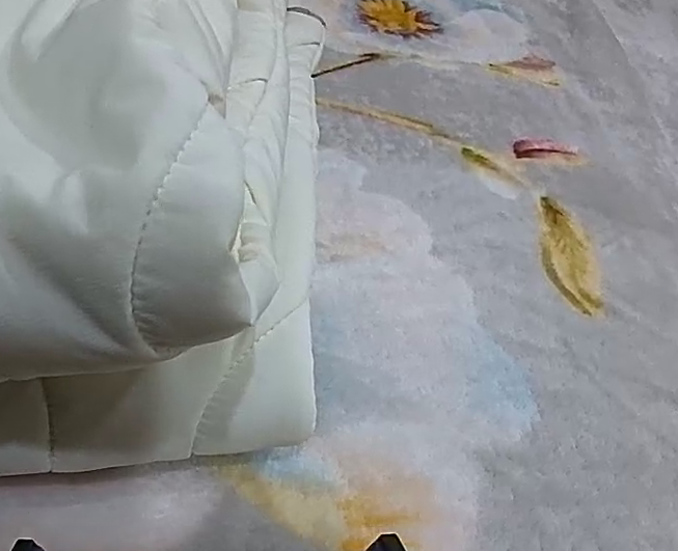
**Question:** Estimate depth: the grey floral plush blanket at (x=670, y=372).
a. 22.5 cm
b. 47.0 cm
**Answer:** a

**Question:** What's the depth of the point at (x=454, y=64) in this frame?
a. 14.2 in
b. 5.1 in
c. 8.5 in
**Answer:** a

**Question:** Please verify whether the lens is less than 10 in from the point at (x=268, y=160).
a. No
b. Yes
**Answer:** b

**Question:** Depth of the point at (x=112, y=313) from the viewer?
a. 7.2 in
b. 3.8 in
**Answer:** b

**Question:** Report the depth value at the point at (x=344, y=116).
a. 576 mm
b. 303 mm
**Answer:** b

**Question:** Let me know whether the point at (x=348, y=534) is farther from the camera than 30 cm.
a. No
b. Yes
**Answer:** a

